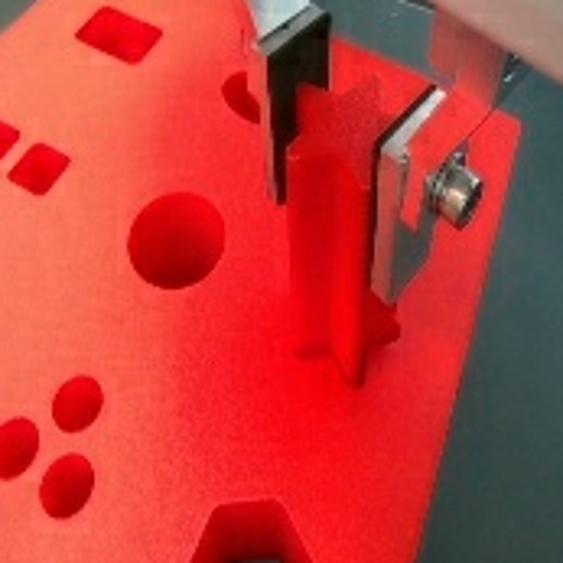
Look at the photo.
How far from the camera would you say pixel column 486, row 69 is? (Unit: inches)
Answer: 3.9 inches
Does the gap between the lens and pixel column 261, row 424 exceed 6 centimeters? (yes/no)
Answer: yes
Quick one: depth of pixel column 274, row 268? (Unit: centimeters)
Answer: 18.1 centimeters
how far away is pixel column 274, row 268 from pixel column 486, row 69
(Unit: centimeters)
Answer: 9.6 centimeters
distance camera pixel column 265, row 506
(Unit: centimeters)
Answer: 14.4 centimeters
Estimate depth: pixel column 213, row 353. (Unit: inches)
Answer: 6.5 inches
